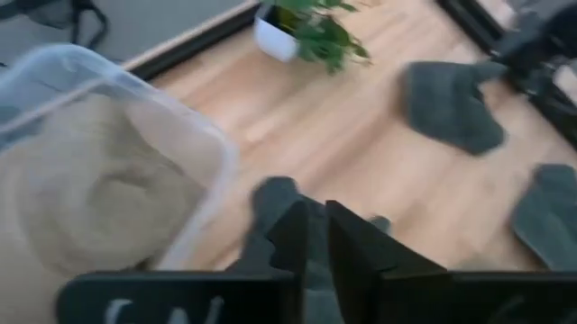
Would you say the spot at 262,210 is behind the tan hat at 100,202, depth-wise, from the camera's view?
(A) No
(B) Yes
B
